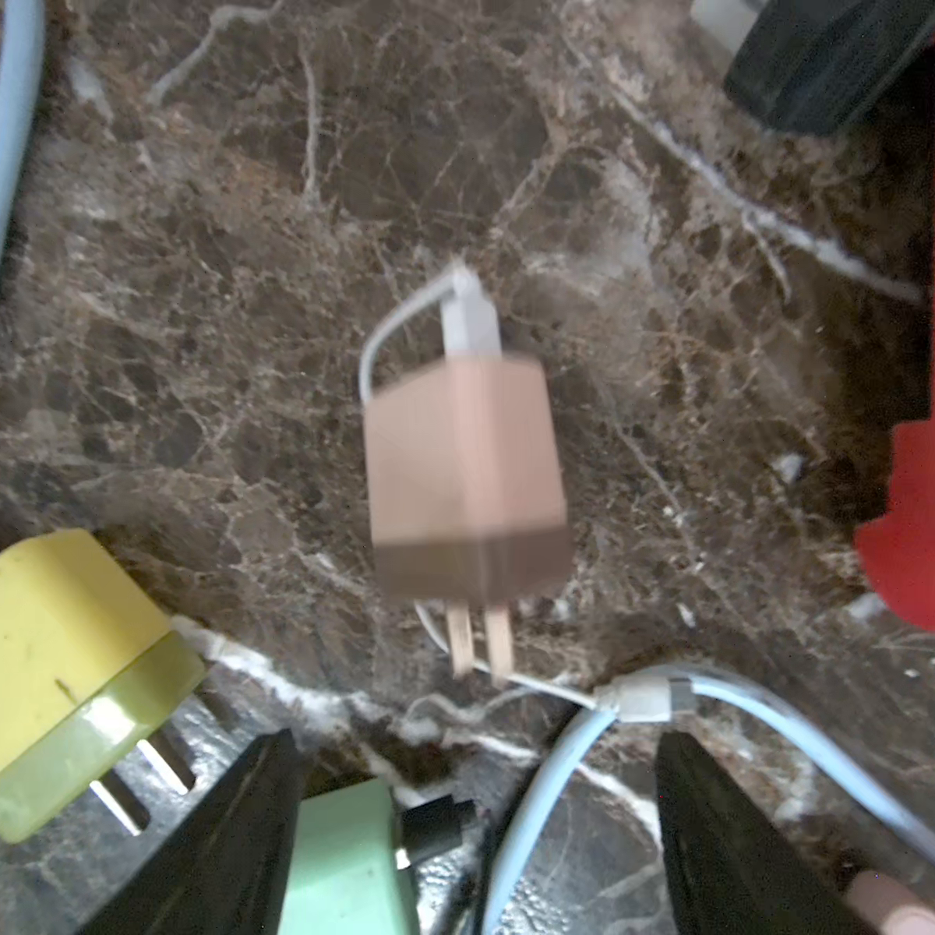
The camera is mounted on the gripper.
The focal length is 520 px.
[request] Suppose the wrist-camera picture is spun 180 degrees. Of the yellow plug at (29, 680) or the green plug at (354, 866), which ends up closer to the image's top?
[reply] the green plug
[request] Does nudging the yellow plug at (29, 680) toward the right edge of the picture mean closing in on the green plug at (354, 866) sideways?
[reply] yes
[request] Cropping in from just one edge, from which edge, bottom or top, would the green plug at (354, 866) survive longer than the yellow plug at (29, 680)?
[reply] top
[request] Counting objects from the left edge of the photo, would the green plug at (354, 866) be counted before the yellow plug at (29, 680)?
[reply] no
